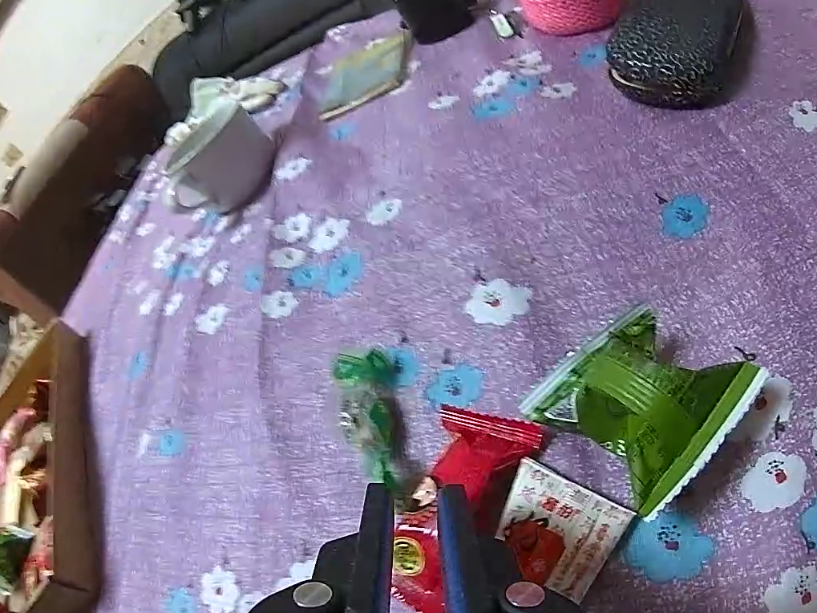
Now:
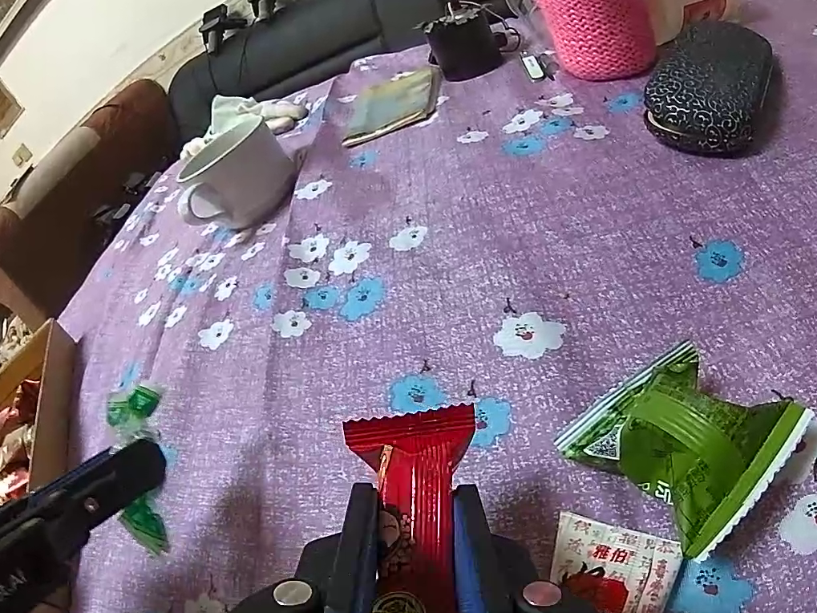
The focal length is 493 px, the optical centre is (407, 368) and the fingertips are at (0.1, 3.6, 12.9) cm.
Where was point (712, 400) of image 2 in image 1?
[662, 364]
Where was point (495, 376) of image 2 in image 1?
[467, 344]
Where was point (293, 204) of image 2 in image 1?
[275, 184]
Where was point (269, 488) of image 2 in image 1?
[267, 461]
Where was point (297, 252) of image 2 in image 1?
[281, 232]
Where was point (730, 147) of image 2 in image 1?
[696, 98]
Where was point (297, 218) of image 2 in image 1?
[280, 199]
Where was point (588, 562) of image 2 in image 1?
[535, 511]
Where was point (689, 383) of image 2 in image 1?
[645, 345]
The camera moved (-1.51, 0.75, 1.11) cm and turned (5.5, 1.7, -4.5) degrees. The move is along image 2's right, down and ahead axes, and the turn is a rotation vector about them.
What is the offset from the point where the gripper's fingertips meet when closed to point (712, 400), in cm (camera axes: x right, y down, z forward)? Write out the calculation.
Match in image 1: (662, 364)
Lens distortion: too large to triangulate
Depth ≈ 10.8 cm
Right of the camera ≈ 7.8 cm
Down from the camera ≈ 0.8 cm
From the fingertips = (right, down, depth) - fingertips = (7.8, 0.8, 10.8) - (0.1, 3.6, 12.9) = (7.7, -2.8, -2.1) cm
Would the fingertips close on that exact spot? no
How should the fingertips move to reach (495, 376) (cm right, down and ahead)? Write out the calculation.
Match in image 1: (467, 344)
Lens distortion: small
Corrected for the turn = (467, 344) rotated by (-5.5, -1.7, 4.5) degrees = (452, 396)
Disparity in x = 452 - 495 = -43 px
Pixels from centre = 452 - 407 = 45 px
Depth = (focal length × move right - pixels from centre × move ahead) / disparity = (493 × (-1.51) - 45 × 1.11) / (-43) = (-744.43 - 49.95) / (-43) = -794.38 / (-43) = 18.5 cm
Right of the camera = (x - centre x) × depth / focal length = (495 - 407) × 18.5 / 493 = 3.3 cm
Down from the camera = (y - centre y) × depth / focal length = (376 - 368) × 18.5 / 493 = 0.3 cm
From the fingertips = (right, down, depth) - fingertips = (3.3, 0.3, 18.5) - (0.1, 3.6, 12.9) = (3.2, -3.3, 5.6) cm
Would the fingertips close on that exact spot? no
